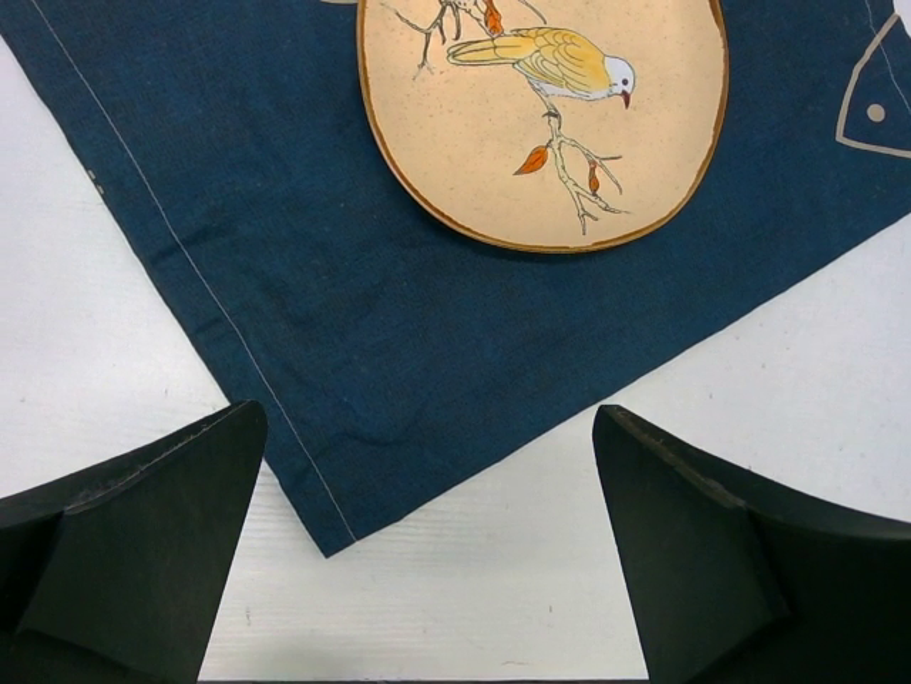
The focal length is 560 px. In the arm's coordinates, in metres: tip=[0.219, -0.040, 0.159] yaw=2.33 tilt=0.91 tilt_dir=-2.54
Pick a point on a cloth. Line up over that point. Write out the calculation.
Cloth: pixel (406, 349)
Spot straight below the gripper: (384, 385)
Offset right in the picture ≈ 0.012 m
Offset up in the picture ≈ 0.018 m
Picture right, in the arm's axes = (cos(yaw), sin(yaw)) = (cos(2.33), sin(2.33)) = (-0.688, 0.725)
Picture up, in the arm's axes = (-sin(yaw), cos(yaw)) = (-0.725, -0.688)
Move = offset right × picture right + offset up × picture up = 0.012 × (-0.688, 0.725) + 0.018 × (-0.725, -0.688) = (-0.021, -0.004) m
Target = tip + move = (0.219, -0.040) + (-0.021, -0.004) = (0.198, -0.044) m
Distance to move = √((-0.021)² + (-0.004)²) = 0.021 m
Already lined up (within 0.02 m)? 0.021 ≥ 0.02, so no
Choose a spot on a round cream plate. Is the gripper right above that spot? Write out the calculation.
Round cream plate: pixel (545, 124)
Spot straight below the gripper: (384, 385)
Offset right in the picture ≈ 0.083 m
Offset up in the picture ≈ 0.139 m
Picture right, in the arm's axes = (cos(yaw), sin(yaw)) = (cos(2.33), sin(2.33)) = (-0.688, 0.725)
Picture up, in the arm's axes = (-sin(yaw), cos(yaw)) = (-0.725, -0.688)
Move = offset right × picture right + offset up × picture up = 0.083 × (-0.688, 0.725) + 0.139 × (-0.725, -0.688) = (-0.158, -0.035) m
Target = tip + move = (0.219, -0.040) + (-0.158, -0.035) = (0.061, -0.075) m
Distance to move = √((-0.158)² + (-0.035)²) = 0.162 m
Lined up (within 0.02 m)? 0.162 ≥ 0.02, so no
